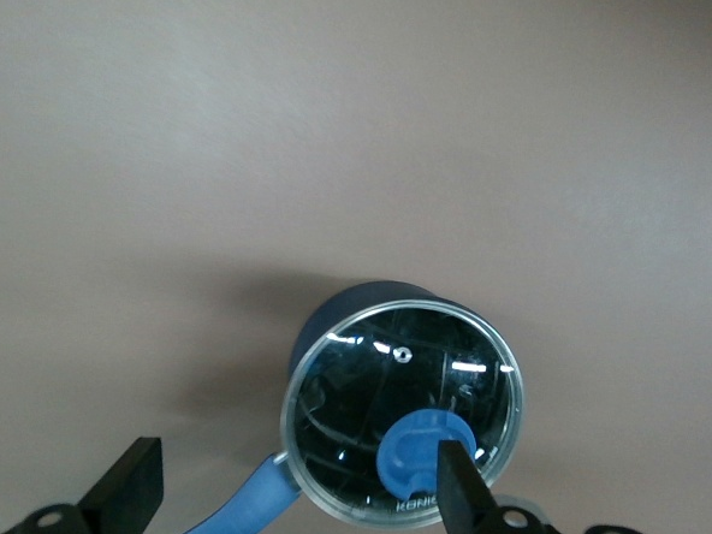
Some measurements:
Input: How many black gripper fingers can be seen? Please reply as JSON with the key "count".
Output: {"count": 2}
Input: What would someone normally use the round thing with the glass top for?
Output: It looks like a pot, which is normally used for cooking food on a stove.
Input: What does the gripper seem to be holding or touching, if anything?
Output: Possibly the lidded pot's blue knob
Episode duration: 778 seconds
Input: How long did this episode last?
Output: The episode lasted 778 seconds.
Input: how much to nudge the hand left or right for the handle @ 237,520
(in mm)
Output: 54 millimetres left
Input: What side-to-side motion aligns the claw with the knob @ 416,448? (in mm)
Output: 61 millimetres right
